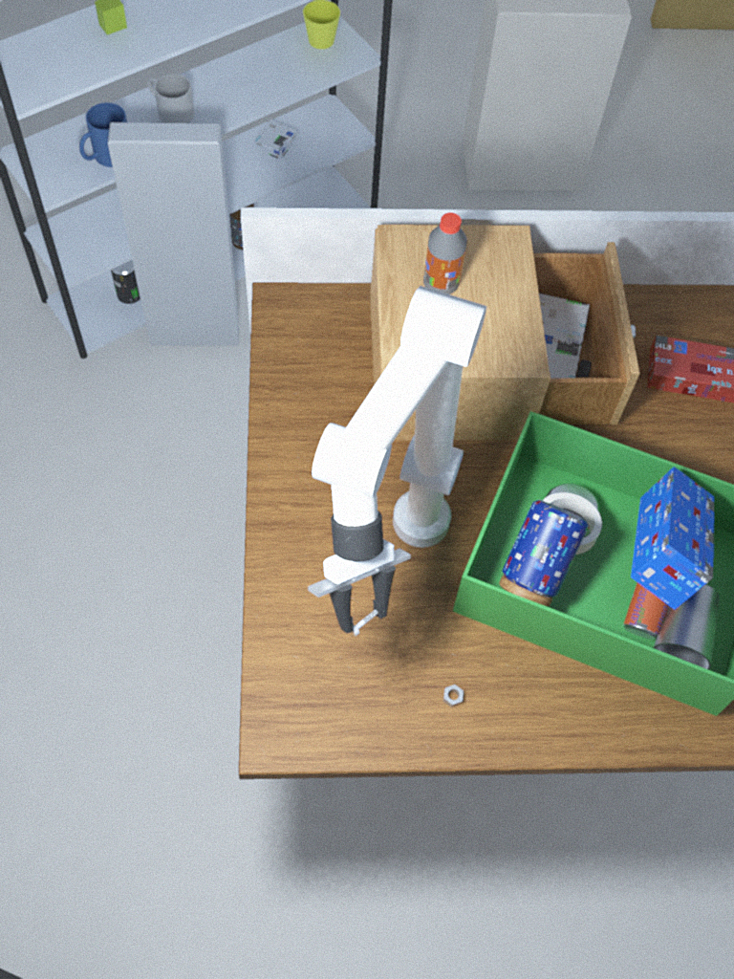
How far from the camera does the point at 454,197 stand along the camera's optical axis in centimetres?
304.5

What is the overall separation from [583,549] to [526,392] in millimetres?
250

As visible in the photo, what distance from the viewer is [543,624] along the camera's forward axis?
1.541 metres

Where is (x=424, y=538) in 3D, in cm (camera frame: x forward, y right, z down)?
(164.5, 8.6, 7.3)

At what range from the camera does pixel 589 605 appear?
1634mm

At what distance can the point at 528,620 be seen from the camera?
1.550 m

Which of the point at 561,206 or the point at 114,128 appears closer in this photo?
the point at 114,128

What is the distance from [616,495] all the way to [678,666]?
336mm

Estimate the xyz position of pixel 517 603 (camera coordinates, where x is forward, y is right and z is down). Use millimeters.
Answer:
(1519, 207, 157)

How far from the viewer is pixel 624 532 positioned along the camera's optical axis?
169.8 centimetres

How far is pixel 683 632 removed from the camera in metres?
1.517

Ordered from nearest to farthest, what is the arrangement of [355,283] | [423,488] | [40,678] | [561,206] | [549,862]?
[423,488] < [355,283] < [549,862] < [40,678] < [561,206]

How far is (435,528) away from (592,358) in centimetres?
43.5

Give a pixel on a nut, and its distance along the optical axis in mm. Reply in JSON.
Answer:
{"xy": [455, 690], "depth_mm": 1555}

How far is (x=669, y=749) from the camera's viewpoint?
1.535 m

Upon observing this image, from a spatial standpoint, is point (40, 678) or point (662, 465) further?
point (40, 678)

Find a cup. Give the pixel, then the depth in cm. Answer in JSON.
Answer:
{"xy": [691, 628], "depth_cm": 152.0}

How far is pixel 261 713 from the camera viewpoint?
1.535 m

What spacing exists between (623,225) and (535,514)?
0.579 metres
